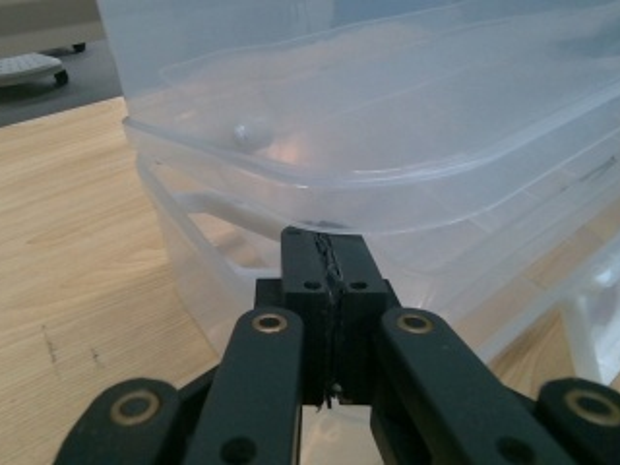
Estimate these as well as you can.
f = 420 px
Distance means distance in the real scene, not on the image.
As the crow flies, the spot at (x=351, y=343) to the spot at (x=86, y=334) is 0.223 m.
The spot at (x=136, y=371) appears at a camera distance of 0.234 m.
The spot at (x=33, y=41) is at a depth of 1.144 m.
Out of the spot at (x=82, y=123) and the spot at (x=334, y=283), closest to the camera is the spot at (x=334, y=283).
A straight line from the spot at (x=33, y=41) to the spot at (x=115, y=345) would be 1.289 m long.
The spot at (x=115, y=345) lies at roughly 0.243 m from the camera.
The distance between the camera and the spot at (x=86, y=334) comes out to 0.247 m.
